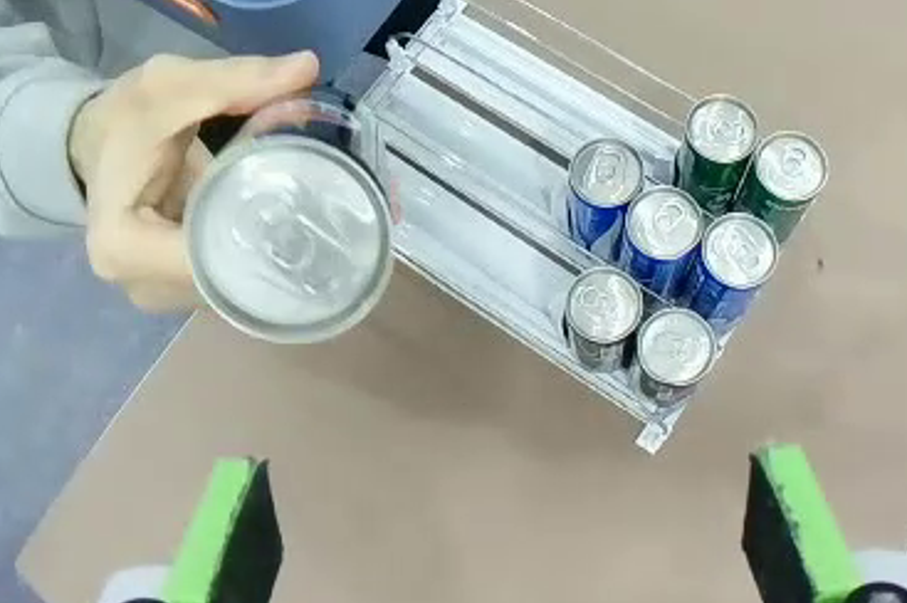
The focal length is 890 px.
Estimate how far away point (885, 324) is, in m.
0.686
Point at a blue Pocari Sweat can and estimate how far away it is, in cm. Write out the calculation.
Location: (604, 171)
Opposite edges: (570, 183), (625, 205)
Span in pixels = √((625 - 570)² + (205 - 183)²) = 59 px
Physical span ≈ 4.0 cm
Distance = focal length · physical span / span in pixels = 890 · 4.0 / 59 = 60.3 cm
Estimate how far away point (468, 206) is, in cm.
74.0
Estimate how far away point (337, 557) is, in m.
0.647
